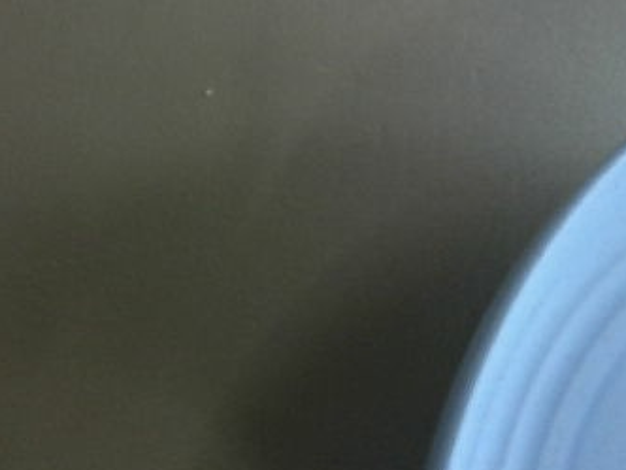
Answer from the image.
Query: What is the true 3D distance from pixel (585, 89) to pixel (240, 87)? Round it.
Result: 9 cm.
Query: Give me the range from the camera to pixel (353, 6). Round it.
Result: 20 cm.
Query: Report the depth value at pixel (136, 350). Round it.
Result: 18 cm.
Query: Depth to pixel (585, 89), please. Round it.
Result: 22 cm.
